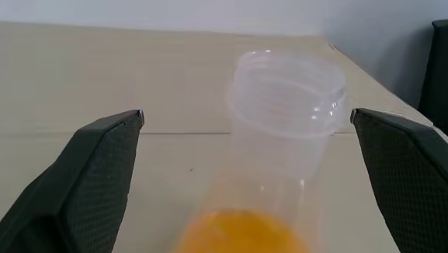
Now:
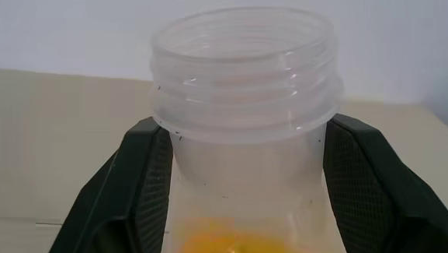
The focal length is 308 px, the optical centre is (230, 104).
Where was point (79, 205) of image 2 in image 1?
on the gripper
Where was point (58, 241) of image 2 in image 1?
on the gripper
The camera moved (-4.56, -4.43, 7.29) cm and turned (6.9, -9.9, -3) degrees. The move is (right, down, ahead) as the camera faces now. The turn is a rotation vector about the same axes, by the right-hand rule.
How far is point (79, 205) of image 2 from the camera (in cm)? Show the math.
In image 1: it moves with the camera, so can't triangulate
Depth ≈ 6.1 cm
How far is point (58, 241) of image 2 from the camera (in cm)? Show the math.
In image 1: it moves with the camera, so can't triangulate
Depth ≈ 5.8 cm
